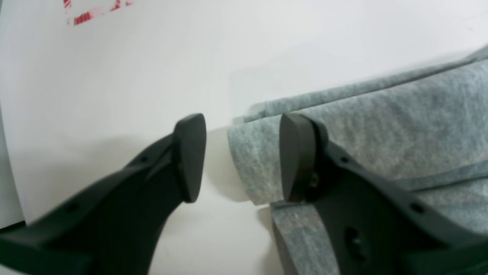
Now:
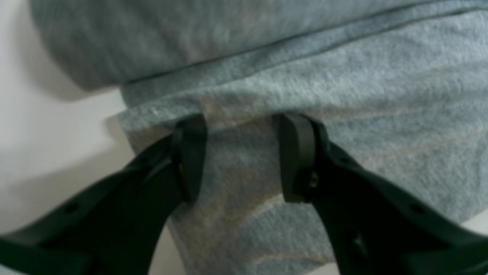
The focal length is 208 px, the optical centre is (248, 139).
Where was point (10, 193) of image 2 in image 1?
hidden
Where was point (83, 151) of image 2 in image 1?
[221, 160]
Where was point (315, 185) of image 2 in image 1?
on the gripper
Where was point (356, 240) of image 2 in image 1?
on the gripper
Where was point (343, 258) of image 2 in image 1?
on the gripper
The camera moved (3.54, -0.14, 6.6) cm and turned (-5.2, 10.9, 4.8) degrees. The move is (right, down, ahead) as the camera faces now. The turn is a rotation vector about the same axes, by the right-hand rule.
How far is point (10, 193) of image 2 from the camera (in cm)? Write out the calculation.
In image 1: hidden, so can't triangulate
Depth ≈ 12.3 cm
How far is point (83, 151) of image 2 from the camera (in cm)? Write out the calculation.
In image 1: (221, 160)
Lens distortion: small
Without the rotation = (221, 160) rotated by (5.2, -10.9, -4.8) degrees = (181, 145)
Disparity in x = 181 − 83 = 98 px
Pixels from centre = 181 − 248 = -67 px
Depth = (focal length × move right − pixels from centre × move ahead) / disparity = (208 × 3.54 − (-67) × 6.6) / 98 = (736.32 − (-442.2)) / 98 = 1178.52 / 98 = 12.0 cm
